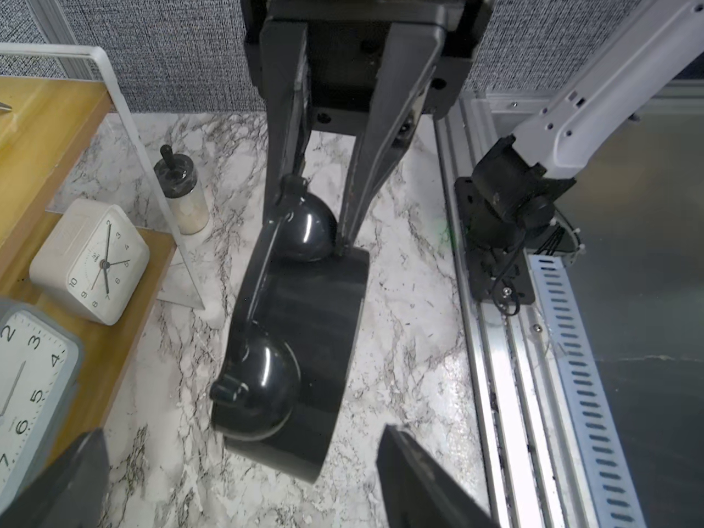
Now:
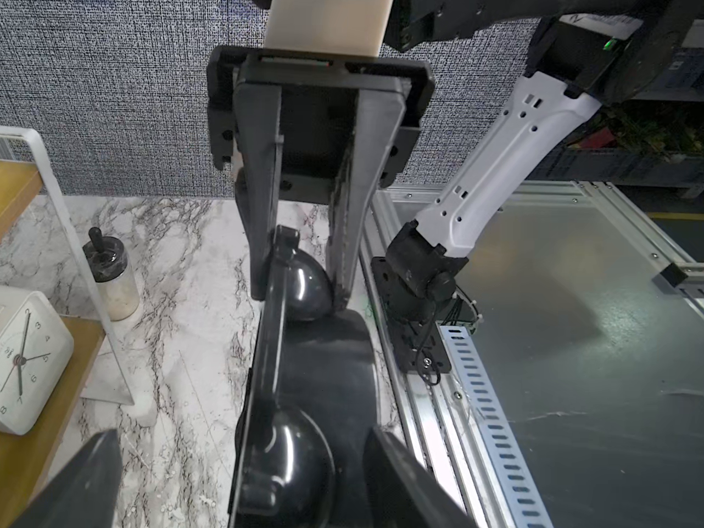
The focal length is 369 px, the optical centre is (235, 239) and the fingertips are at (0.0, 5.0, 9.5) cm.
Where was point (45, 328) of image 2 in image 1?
[124, 238]
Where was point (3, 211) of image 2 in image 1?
[78, 130]
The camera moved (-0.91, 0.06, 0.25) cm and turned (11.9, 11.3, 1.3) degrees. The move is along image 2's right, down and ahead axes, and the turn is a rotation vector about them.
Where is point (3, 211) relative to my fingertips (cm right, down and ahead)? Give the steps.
Same point in image 1: (78, 130)
Lens distortion: small
With the camera's turn undone = (78, 130) rotated by (-11.9, -11.3, -1.3) degrees = (-10, 207)
Disparity in x = -10 - 3 = -13 px
Pixels from centre = -10 - 235 = -245 px
Depth = (focal length · move right - pixels from centre · move ahead) / disparity = (369 · (-0.91) - (-245) · 0.25) / (-13) = (-335.79 - (-61.25)) / (-13) = -274.54 / (-13) = 21.1 cm
Right of the camera = (x - centre x) · depth / focal length = (3 - 235) · 21.1 / 369 = -13.3 cm
Down from the camera = (y - centre y) · depth / focal length = (211 - 239) · 21.1 / 369 = -1.6 cm
Offset = (right, down, depth) - fingertips = (-13.3, -1.6, 21.1) - (0.0, 5.0, 9.5) = (-13.3, -6.6, 11.6) cm
Between the fingers? no
